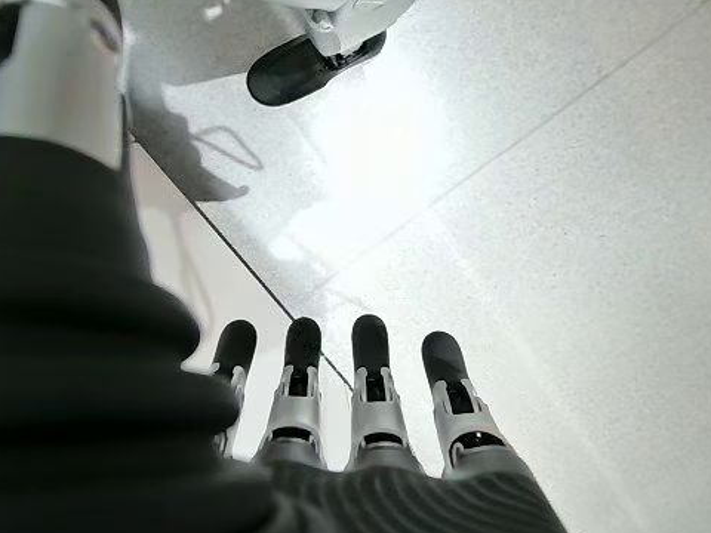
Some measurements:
What's the depth to the point at x=536, y=350 (millimeters)? Answer in a sentence.
Answer:
That's 628 millimeters.
What's the additional depth of the point at x=600, y=495 compared with the point at x=519, y=256 (millimeters)? Tell me briefly.
Answer:
Looks like 106 millimeters.
So how far is the point at x=600, y=495 from the point at x=522, y=175 (millimeters)? Answer in a sentence.
Answer:
It comes to 507 millimeters.
The point at x=659, y=76 is less than 1400 millimeters from camera, true? Yes or no?
Answer:
Yes.
How far off is the point at x=646, y=240 from whoever took this picture (millimeters)? Answer in a sentence.
Answer:
It's roughly 600 millimeters from the lens.
Is the point at x=631, y=421 nearer the camera than the point at x=522, y=175 is? Yes or no?
Answer:
No.
